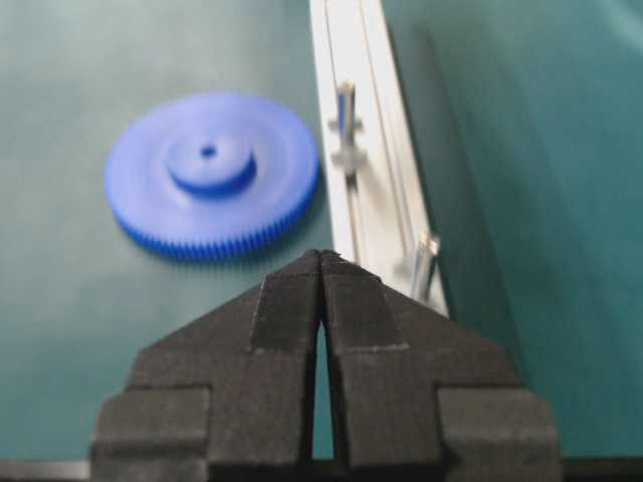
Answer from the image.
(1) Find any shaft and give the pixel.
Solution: <425, 264>
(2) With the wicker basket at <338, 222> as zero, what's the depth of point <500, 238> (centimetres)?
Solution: This photo doesn't show any wicker basket.
